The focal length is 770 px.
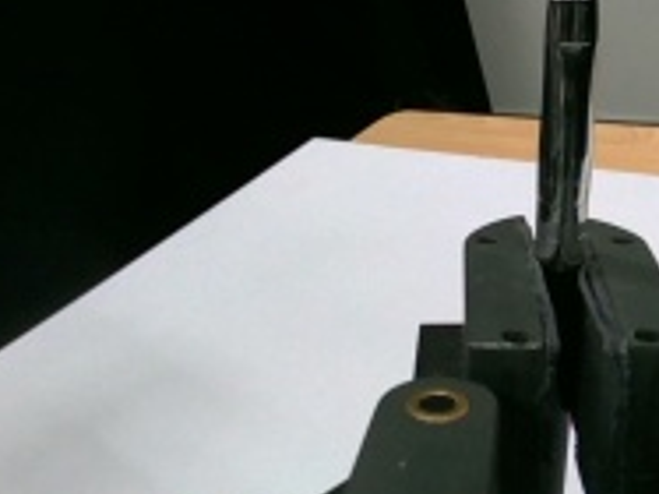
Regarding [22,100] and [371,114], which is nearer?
[22,100]

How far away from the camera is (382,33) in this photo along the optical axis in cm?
162.4

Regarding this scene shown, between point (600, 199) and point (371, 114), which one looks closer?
point (600, 199)

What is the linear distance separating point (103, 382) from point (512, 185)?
28.6cm

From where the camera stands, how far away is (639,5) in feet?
4.904

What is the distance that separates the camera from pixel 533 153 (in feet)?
1.902

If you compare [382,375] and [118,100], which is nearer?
[382,375]

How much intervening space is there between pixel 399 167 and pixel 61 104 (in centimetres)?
93.3

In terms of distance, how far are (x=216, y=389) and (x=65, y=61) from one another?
3.526ft

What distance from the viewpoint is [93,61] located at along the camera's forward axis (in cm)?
140.5

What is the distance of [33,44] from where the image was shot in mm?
1343

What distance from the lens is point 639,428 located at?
73mm

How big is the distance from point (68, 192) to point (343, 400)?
111.6cm

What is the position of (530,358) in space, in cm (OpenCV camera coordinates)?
(2.0, 1.1, 7.6)

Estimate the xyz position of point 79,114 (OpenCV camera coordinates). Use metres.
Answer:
(-0.413, -0.225, 1.402)

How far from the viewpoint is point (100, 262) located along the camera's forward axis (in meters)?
1.459

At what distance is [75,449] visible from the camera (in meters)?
0.449

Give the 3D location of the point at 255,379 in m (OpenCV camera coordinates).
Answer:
(-0.038, 0.073, 0.440)

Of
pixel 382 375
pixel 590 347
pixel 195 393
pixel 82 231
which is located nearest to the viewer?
pixel 590 347

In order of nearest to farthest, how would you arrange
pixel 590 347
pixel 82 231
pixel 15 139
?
1. pixel 590 347
2. pixel 15 139
3. pixel 82 231

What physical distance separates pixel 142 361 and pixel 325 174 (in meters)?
0.224

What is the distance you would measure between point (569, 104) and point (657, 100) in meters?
1.688

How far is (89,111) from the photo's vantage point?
1413 mm
